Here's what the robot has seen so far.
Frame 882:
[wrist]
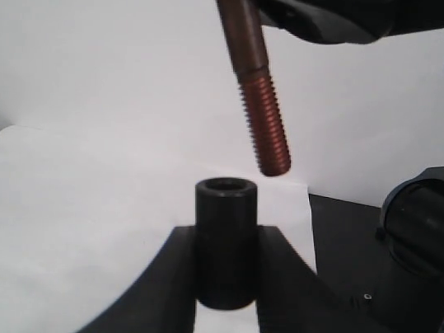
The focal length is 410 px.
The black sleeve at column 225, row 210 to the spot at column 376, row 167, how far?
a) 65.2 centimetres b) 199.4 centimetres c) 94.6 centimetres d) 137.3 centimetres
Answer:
a
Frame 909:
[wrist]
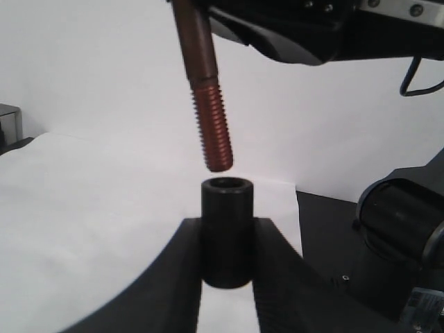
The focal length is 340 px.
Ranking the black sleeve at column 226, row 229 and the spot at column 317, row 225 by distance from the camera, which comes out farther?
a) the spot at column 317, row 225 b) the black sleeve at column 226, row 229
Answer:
a
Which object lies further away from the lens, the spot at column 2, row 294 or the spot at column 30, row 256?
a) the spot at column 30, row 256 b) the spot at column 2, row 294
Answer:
a
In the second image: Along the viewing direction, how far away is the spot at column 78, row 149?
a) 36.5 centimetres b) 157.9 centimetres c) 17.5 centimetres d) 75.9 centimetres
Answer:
d
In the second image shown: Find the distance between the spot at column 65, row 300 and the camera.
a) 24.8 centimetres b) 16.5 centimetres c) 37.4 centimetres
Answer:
c
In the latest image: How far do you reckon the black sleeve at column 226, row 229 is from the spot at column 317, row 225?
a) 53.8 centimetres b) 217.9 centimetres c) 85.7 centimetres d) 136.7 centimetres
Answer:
a
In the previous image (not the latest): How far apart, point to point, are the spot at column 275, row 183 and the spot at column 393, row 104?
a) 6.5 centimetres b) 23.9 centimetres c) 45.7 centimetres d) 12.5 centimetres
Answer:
b
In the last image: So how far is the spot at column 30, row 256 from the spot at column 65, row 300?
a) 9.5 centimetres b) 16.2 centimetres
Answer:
a
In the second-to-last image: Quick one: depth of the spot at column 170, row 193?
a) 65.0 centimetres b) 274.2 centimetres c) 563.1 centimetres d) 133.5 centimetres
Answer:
a
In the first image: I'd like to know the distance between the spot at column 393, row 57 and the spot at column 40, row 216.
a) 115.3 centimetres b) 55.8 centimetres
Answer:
b
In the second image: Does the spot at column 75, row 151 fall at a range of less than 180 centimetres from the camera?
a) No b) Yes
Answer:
b
